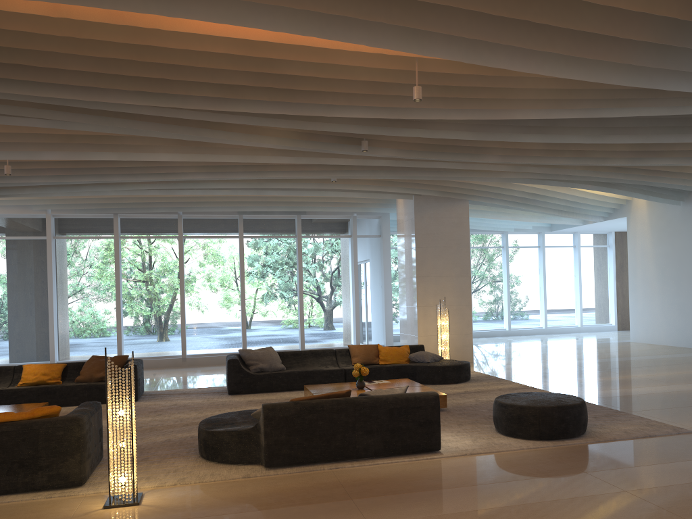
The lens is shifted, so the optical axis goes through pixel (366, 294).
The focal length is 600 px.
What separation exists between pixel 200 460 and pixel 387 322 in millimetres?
9620

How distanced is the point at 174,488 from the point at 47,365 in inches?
216

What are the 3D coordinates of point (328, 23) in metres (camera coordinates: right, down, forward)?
(-0.29, -2.07, 4.59)

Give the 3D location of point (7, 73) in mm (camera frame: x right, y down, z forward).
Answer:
(-3246, -1986, 5408)

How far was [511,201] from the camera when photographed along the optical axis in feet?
46.1

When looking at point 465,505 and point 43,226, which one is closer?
point 465,505

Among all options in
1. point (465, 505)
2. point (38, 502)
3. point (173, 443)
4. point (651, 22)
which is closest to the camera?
point (465, 505)

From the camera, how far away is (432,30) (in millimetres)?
4691

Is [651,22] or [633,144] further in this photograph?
[633,144]

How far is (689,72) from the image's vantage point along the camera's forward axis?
6.09 metres

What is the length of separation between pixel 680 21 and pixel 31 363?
43.9 ft

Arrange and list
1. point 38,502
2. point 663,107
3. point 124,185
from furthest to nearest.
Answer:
point 124,185 > point 663,107 > point 38,502

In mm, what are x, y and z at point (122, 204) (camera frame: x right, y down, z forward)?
(-5328, -1957, 13080)

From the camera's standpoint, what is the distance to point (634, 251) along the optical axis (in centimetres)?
1648

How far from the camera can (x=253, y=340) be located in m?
14.4

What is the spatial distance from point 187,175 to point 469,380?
5.79 metres

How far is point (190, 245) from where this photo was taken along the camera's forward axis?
14.1 metres

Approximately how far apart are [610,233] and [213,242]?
1415cm

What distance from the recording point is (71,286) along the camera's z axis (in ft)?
44.0

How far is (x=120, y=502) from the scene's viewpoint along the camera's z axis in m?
4.53

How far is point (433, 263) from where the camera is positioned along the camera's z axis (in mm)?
12732

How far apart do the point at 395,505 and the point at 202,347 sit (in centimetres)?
1059

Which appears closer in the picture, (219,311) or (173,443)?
(173,443)
